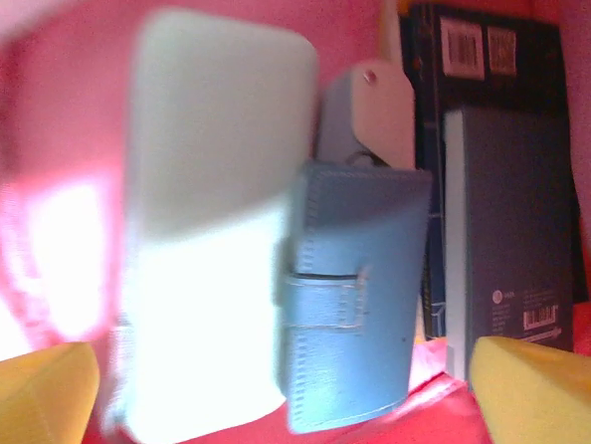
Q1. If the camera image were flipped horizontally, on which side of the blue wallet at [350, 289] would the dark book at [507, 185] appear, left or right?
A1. left

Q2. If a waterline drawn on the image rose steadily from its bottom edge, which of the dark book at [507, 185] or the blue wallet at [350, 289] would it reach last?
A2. the dark book

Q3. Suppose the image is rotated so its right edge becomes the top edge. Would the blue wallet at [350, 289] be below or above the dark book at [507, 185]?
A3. below

